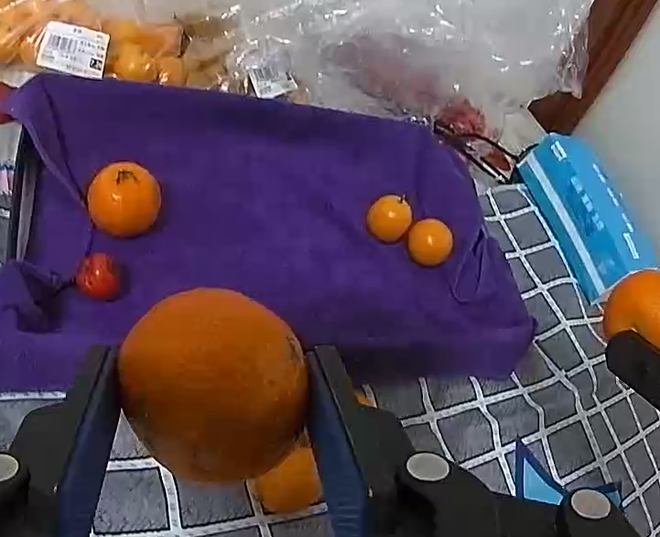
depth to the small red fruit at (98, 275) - 27.3 cm
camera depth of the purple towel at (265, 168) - 40.5 cm
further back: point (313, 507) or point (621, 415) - point (621, 415)
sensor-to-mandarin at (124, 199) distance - 29.3 cm
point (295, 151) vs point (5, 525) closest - point (5, 525)
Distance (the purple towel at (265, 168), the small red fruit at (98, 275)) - 16.9 cm
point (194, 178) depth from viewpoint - 37.0 cm
